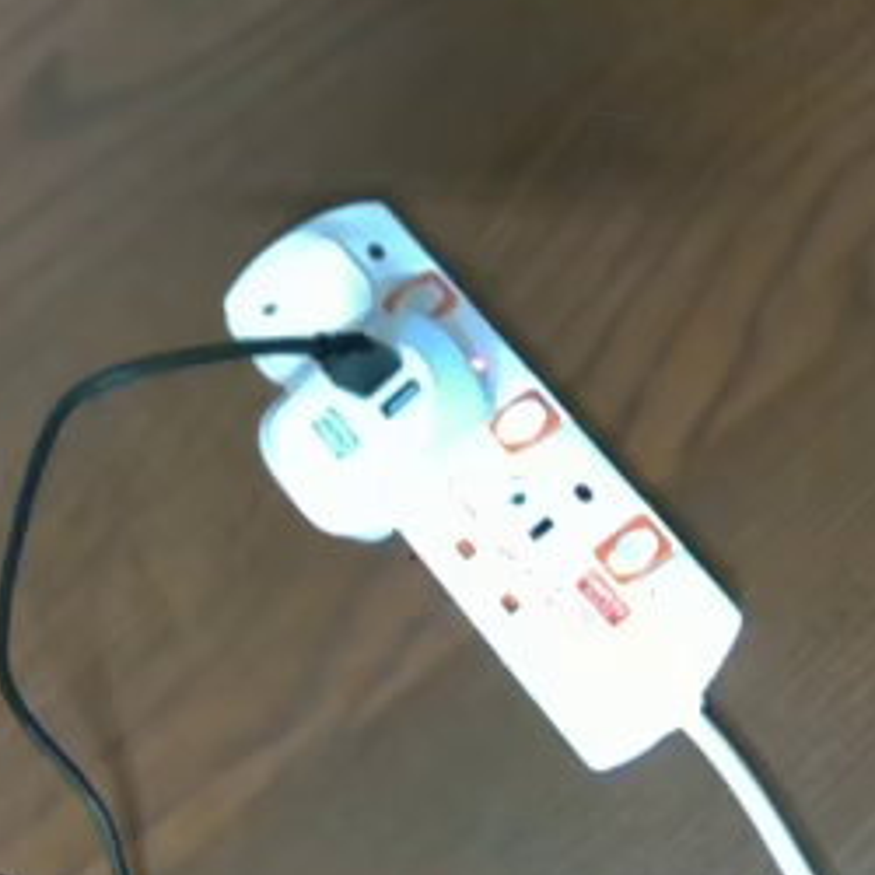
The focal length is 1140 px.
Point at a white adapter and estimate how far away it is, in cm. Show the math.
Pixel: (453, 463)
Endpoints: (257, 261), (676, 727)
Size in the image = √((676 − 257)² + (727 − 261)²) = 627 px
Actual size ≈ 20.6 cm
Depth = focal length × actual size / size in the image = 1140 × 20.6 / 627 = 37.5 cm
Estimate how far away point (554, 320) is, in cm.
39.3
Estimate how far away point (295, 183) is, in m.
0.42
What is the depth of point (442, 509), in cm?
36.3
